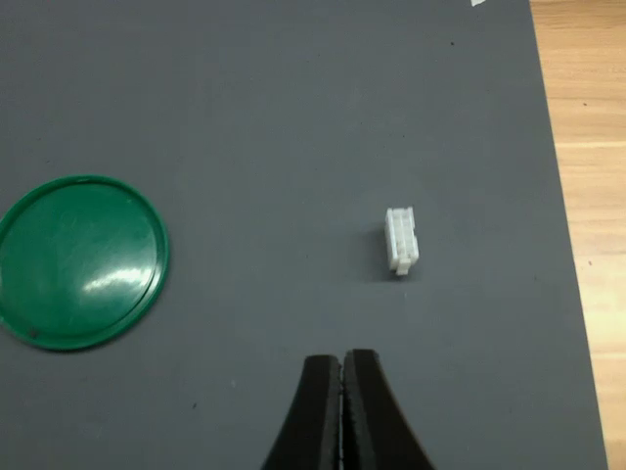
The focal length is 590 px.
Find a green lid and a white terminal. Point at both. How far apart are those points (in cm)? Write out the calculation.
Green lid: at (83, 240), depth ≈ 29.8 cm
White terminal: at (403, 252), depth ≈ 27.4 cm
Gap across the image ≈ 15.6 cm
Depth gap = 29.8 − 27.4 = 2.4 cm
Total distance = √(gap across the image² + depth gap²) = √(15.6² + 2.4²) = 15.8 cm
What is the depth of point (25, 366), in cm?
28.2
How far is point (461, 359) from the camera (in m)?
0.281
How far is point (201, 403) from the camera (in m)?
0.276
